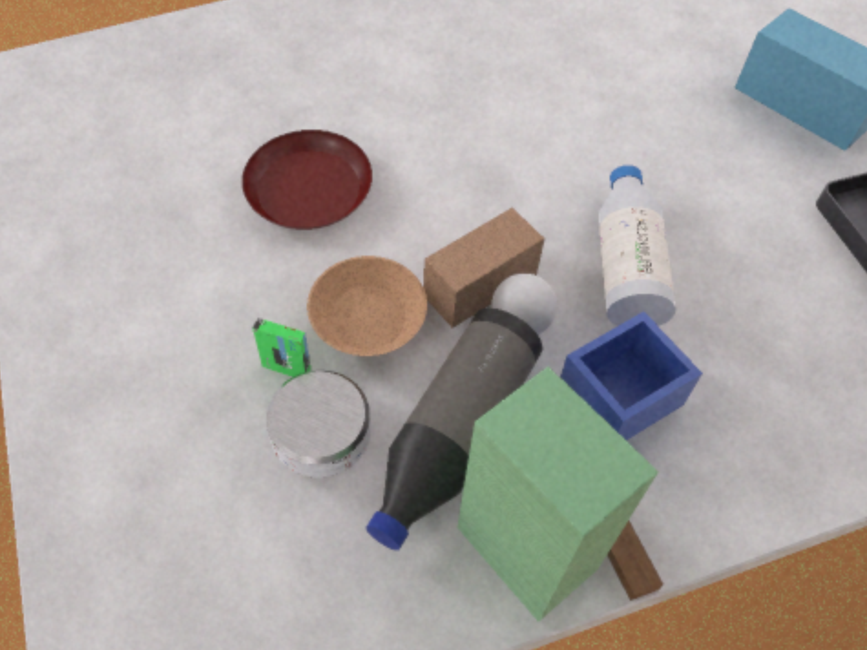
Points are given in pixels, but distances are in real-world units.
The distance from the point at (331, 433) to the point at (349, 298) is 15.2 centimeters.
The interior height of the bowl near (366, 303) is 2.2 centimeters.
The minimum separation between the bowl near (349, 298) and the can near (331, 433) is 2.1 centimeters.
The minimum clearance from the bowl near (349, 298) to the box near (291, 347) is 1.8 centimeters.
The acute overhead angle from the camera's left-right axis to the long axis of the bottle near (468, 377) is 61°.
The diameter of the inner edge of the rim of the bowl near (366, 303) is 10.2 centimeters.
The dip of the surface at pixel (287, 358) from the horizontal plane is 90°.
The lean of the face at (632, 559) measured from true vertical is 90°.
